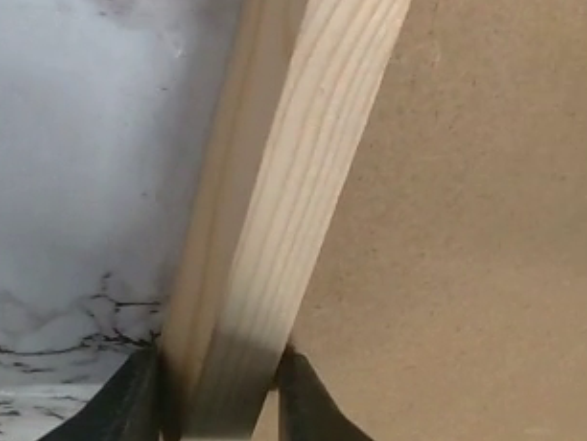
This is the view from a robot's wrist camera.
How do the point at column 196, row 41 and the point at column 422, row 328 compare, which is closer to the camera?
the point at column 196, row 41

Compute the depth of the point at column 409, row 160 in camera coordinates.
0.131 m

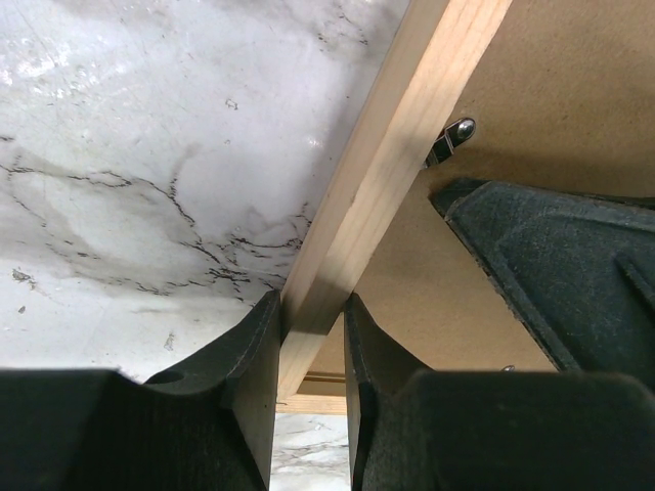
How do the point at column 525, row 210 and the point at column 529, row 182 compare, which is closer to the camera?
the point at column 525, row 210

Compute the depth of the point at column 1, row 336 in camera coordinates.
0.137 m

